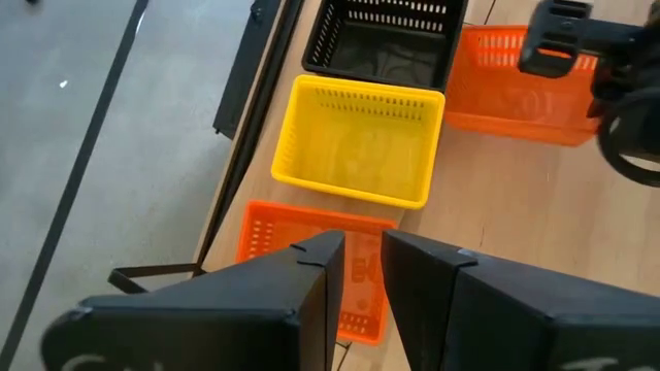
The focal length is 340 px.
Of the black basket near (384, 41) and the yellow basket near (361, 133), the object with the larger distance to the gripper's fingertips is the black basket.
In this photo, the way the orange basket near (505, 102) must go, left or right, to reach the black basket near (384, 41) is left.
Vertical direction of the black basket near (384, 41) from the orange basket near (505, 102) in the frame: up
